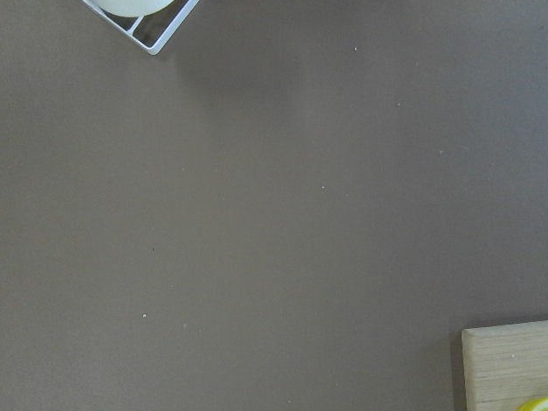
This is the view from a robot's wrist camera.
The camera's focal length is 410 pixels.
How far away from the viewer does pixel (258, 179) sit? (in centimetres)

Roughly 37.9 cm from the viewpoint.

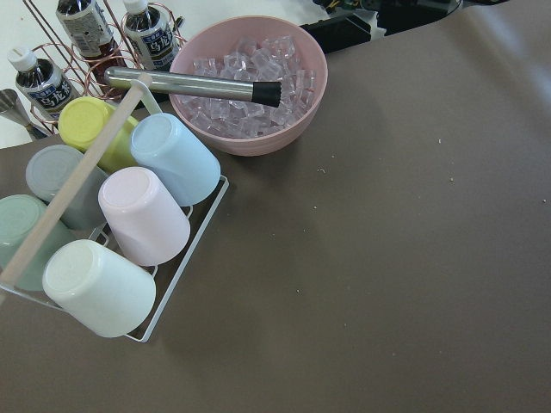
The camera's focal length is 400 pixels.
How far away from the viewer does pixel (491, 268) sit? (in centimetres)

Roughly 47.2 cm from the viewpoint.

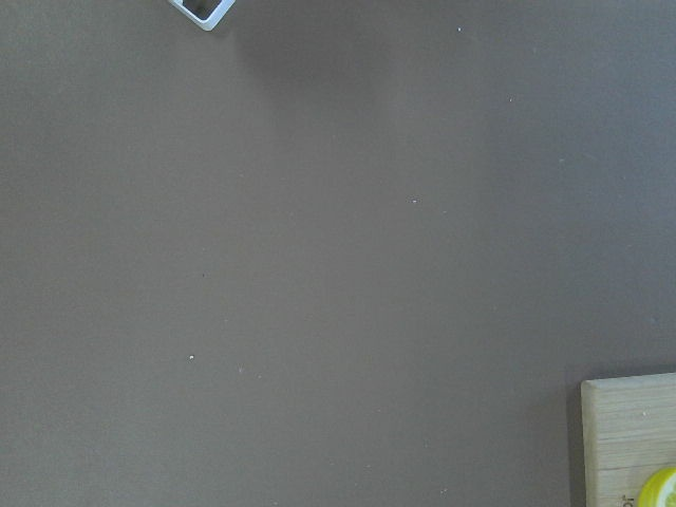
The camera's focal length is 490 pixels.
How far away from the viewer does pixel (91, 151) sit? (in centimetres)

Roughly 36.2 cm from the viewpoint.

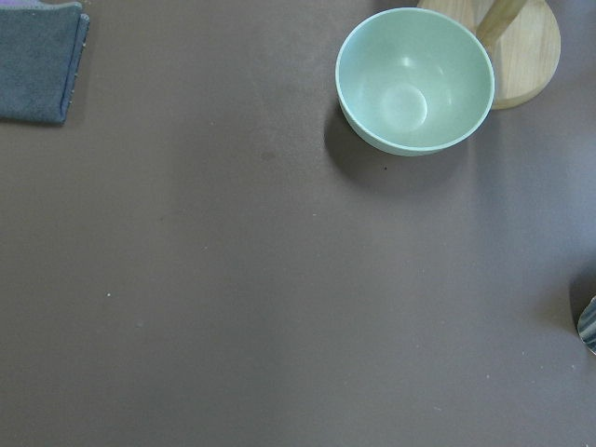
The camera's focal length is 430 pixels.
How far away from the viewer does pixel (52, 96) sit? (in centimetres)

Roughly 40.0 cm from the viewpoint.

